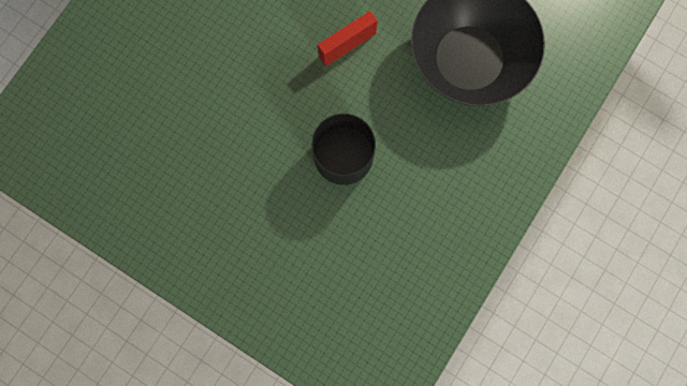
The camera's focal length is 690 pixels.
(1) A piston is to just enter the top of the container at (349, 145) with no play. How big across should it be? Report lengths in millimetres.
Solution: 77
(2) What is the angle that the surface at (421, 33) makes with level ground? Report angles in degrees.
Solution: 58
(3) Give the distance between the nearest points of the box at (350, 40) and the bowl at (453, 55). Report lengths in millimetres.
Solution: 51
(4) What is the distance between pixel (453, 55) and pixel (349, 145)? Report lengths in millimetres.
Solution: 189
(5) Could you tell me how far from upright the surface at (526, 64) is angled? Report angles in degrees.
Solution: 33
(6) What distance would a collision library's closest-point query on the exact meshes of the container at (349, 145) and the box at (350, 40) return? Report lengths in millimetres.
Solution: 87
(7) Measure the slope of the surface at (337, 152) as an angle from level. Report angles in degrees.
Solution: 0
